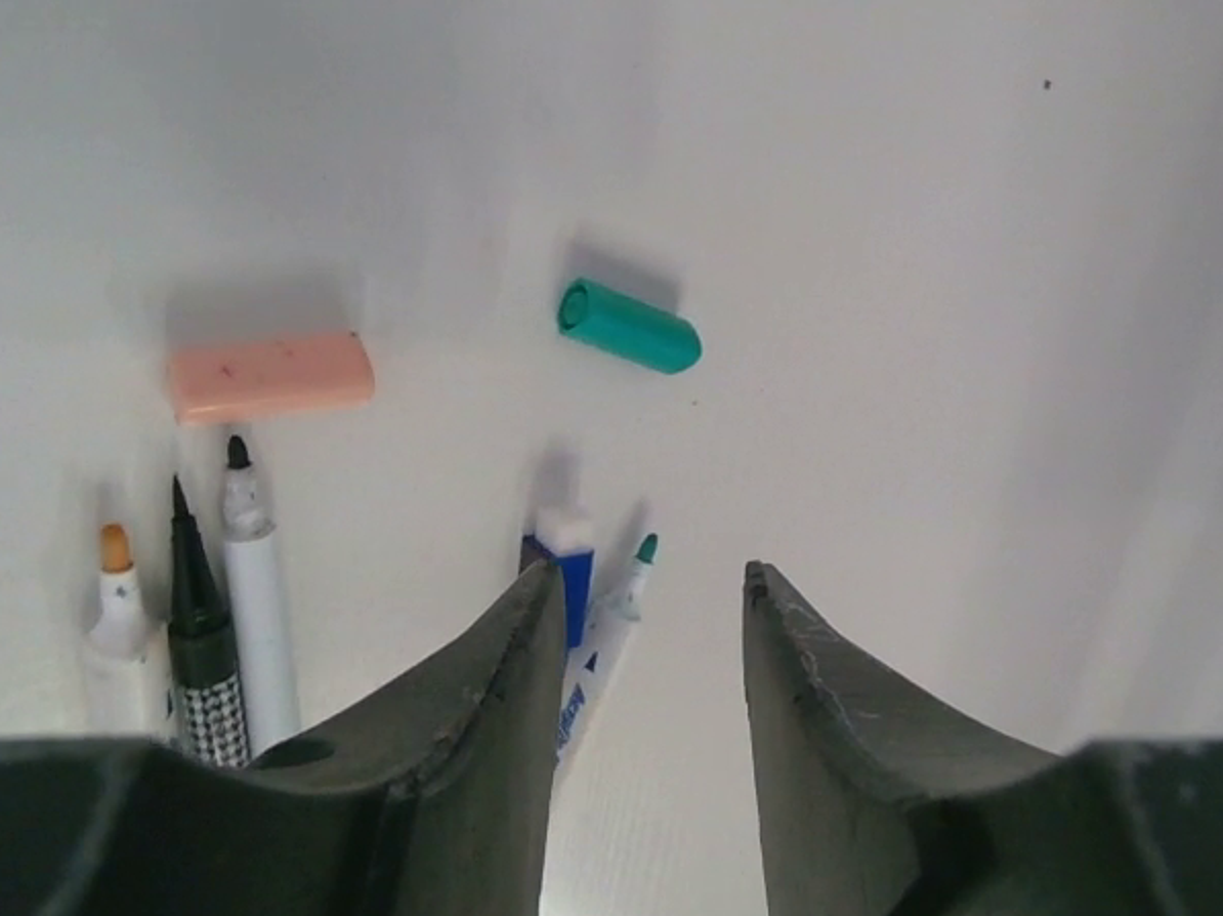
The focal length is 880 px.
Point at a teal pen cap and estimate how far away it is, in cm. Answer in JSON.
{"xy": [629, 326], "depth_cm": 17.9}
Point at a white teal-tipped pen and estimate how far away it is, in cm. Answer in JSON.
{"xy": [605, 652], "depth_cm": 21.3}
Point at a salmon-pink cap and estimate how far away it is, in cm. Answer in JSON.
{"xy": [271, 376], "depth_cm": 14.1}
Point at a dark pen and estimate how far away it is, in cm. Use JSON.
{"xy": [199, 632], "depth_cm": 14.9}
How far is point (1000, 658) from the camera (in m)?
0.355
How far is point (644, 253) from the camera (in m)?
0.184
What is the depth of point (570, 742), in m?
0.213
